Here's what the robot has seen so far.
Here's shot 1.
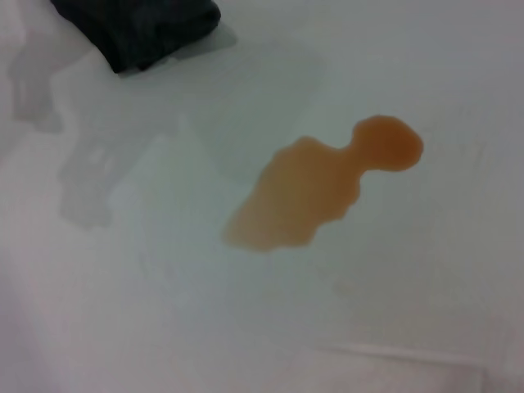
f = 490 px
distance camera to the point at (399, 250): 10 inches
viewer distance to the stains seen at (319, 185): 11 inches
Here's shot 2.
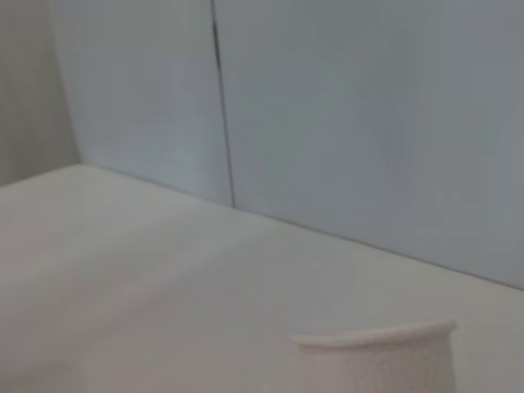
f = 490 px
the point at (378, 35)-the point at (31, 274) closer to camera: the point at (378, 35)
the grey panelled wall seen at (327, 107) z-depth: 20 inches
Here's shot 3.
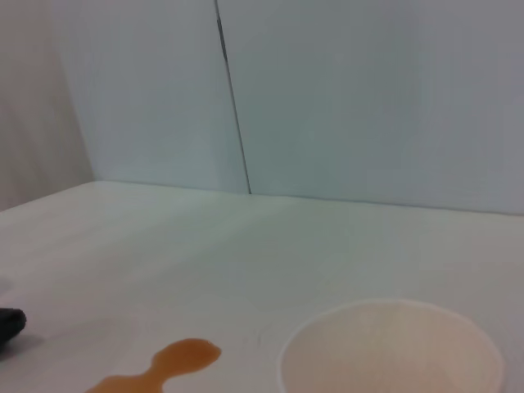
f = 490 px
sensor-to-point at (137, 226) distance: 25 inches
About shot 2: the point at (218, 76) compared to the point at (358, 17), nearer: the point at (358, 17)
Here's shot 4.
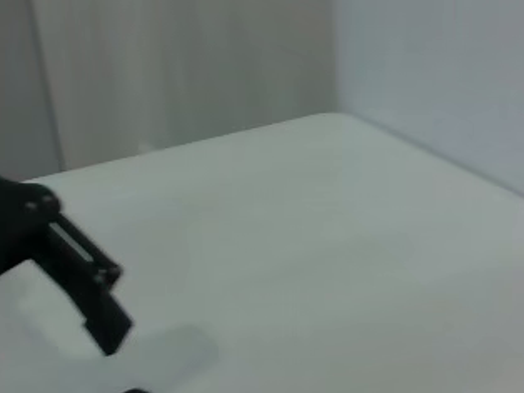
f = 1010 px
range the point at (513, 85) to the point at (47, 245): 17 inches
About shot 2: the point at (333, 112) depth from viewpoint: 20 inches
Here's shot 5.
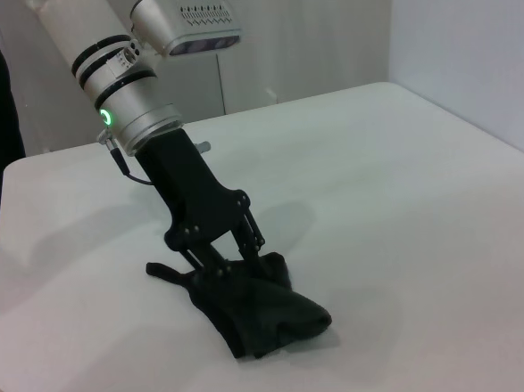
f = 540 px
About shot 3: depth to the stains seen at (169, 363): 13 inches
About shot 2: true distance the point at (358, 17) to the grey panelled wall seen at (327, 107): 4 inches
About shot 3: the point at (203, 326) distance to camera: 15 inches
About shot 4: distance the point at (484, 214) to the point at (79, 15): 50 inches
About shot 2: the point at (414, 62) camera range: 17 inches
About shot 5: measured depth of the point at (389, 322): 17 inches
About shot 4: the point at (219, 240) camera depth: 28 inches
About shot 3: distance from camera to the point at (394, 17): 19 inches
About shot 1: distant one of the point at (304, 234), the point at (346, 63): the point at (346, 63)
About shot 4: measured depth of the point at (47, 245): 17 inches
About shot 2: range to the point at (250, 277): 20 inches
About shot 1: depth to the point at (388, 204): 11 inches
